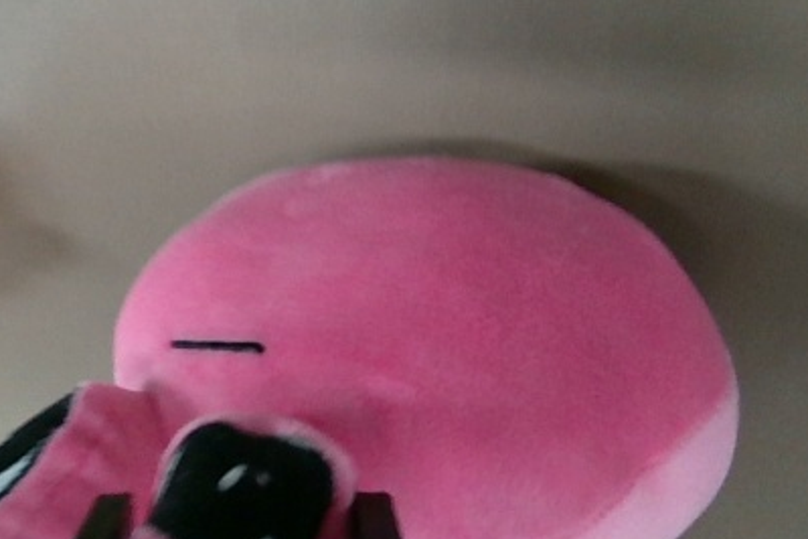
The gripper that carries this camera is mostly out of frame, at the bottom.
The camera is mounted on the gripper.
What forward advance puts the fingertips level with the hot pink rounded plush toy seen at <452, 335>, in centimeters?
2.4
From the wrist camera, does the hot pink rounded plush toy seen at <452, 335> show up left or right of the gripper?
right
